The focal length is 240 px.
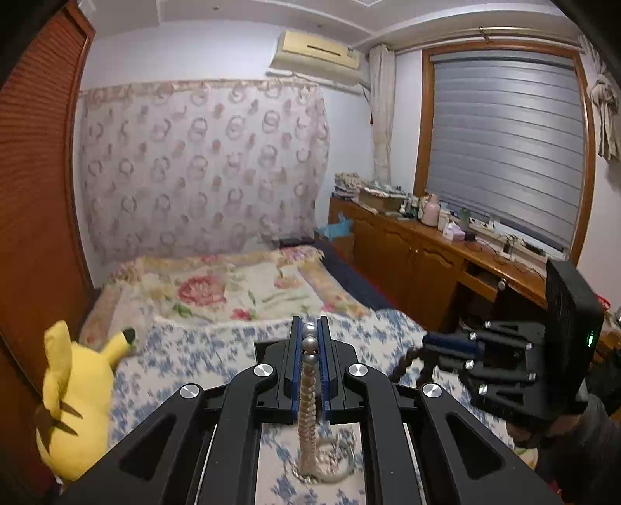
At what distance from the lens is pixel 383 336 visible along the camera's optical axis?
0.510 meters

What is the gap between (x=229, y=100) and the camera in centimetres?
158.9

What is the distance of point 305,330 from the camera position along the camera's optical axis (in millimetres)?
110

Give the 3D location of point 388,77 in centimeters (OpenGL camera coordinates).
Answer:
(75.0, 179.8, -168.5)

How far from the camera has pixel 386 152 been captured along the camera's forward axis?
2.030 m

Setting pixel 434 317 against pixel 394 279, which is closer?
pixel 434 317

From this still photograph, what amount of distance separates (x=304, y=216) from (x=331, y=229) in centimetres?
40.7

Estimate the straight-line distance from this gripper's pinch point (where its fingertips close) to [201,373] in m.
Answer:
0.351

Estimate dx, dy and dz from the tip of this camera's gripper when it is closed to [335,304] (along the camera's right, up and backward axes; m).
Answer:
(0.116, -0.150, -0.960)

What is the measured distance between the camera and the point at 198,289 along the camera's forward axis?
1.111m

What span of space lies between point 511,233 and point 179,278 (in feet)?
7.174

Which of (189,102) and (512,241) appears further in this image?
(189,102)

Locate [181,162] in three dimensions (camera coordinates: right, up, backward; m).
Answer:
(-1.065, 0.846, -1.641)

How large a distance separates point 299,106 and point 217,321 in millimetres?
1956

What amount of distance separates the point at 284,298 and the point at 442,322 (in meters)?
1.076

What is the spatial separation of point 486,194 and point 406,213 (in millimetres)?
710

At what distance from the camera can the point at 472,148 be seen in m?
1.388

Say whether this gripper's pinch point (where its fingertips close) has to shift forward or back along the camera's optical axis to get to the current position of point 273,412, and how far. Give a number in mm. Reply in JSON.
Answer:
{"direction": "back", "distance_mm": 64}

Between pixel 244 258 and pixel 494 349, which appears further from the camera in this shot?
pixel 244 258

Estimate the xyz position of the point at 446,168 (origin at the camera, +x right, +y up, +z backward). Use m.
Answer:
(1.144, 0.805, -1.661)

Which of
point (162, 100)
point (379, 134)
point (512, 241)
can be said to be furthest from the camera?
point (379, 134)

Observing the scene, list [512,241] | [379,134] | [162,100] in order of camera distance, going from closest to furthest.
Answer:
[512,241], [162,100], [379,134]

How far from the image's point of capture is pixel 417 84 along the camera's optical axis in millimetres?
1572

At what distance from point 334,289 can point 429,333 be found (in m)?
1.022

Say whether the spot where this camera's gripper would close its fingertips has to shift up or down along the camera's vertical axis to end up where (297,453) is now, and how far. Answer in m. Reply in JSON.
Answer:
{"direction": "down", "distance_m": 0.232}

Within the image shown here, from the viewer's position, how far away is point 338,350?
0.093 metres

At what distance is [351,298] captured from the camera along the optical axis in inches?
45.33
